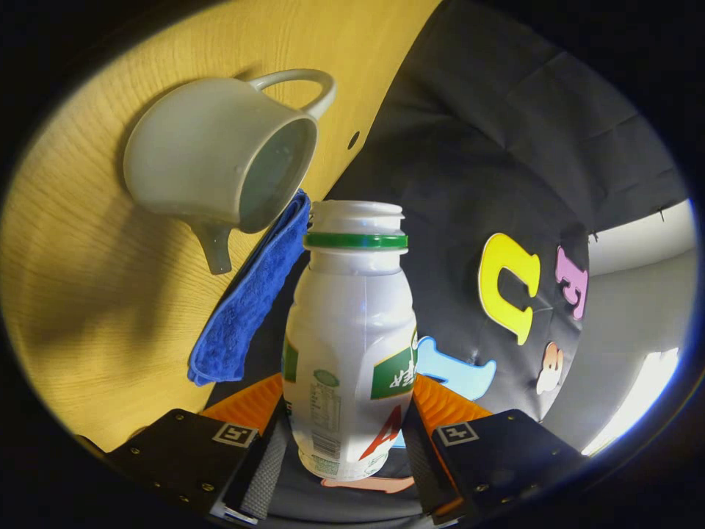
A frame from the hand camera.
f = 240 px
Input: The surface at column 369, row 165 closer than 16 inches to the lens?
Output: No
Input: Can you tell how far the folded blue towel @ column 248, row 301 is from the camera?
Output: The camera is 11.6 inches from the folded blue towel @ column 248, row 301.
Input: please estimate depth for the surface at column 259, row 406
Output: I'd estimate 3.3 inches.
Input: How far are the surface at column 233, row 423 and the folded blue towel @ column 248, row 301 from each other?
Output: They're about 10.0 inches apart.
Input: Camera distance of the surface at column 369, row 373?
Output: 3.0 inches.
